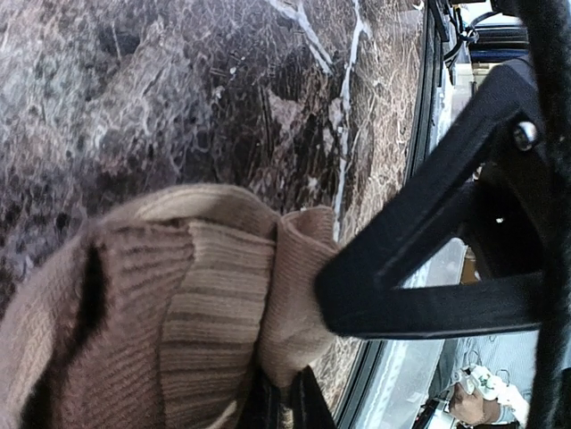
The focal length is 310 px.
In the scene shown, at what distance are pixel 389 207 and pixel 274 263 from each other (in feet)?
0.110

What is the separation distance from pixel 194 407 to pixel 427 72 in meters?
0.303

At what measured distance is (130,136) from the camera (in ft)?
0.197

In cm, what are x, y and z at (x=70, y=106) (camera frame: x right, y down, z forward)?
(-4.1, -2.2, 4.9)

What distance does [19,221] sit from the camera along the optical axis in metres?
0.043

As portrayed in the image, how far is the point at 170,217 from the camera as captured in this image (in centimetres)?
6.2

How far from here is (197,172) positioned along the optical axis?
0.246 feet

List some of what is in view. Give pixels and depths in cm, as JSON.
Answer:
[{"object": "tan sock", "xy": [169, 313], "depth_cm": 6.1}]

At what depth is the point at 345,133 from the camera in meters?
0.130

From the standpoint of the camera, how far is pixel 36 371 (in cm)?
3.6

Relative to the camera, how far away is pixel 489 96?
6.1 centimetres

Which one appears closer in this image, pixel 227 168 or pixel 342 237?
pixel 227 168

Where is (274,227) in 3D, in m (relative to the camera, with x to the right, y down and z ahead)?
(-0.001, 0.003, 0.088)

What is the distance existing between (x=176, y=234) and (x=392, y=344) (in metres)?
0.220

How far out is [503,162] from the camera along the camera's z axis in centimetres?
6.6

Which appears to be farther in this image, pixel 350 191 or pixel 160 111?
pixel 350 191

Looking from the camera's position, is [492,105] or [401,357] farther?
[401,357]

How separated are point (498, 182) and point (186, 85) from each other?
4.43 inches
